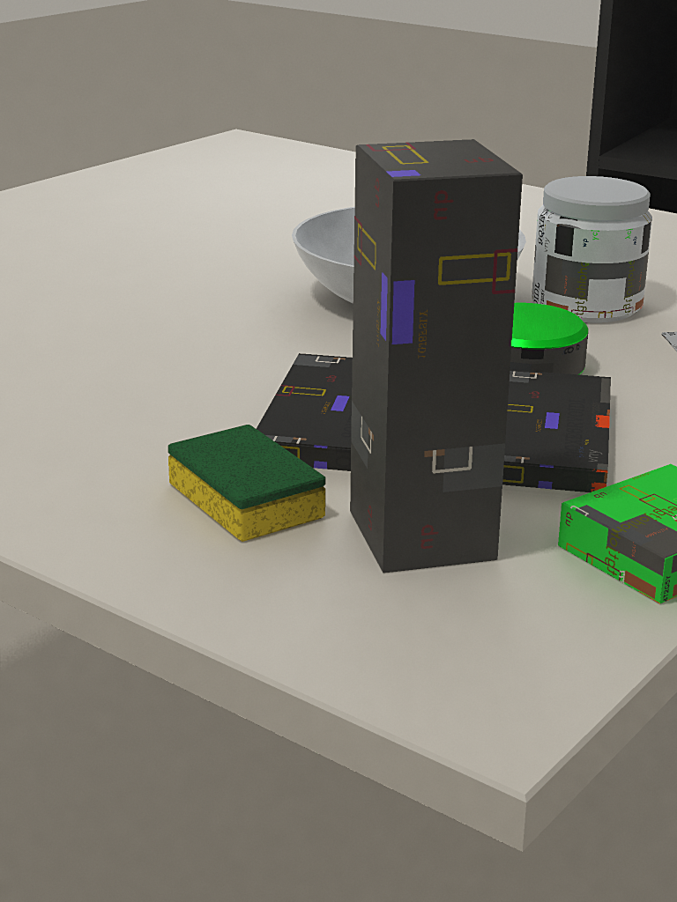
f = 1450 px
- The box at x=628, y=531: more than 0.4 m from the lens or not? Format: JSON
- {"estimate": true}
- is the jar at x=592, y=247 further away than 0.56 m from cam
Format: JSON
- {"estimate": true}
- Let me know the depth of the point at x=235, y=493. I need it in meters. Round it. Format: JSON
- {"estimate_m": 0.80}
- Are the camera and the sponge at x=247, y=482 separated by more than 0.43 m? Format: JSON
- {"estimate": true}
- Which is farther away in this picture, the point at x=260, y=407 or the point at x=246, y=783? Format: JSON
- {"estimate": "point at x=246, y=783"}
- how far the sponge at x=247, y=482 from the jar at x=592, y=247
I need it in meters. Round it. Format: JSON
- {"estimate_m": 0.41}
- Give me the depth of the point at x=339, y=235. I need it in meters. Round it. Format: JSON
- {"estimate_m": 1.21}
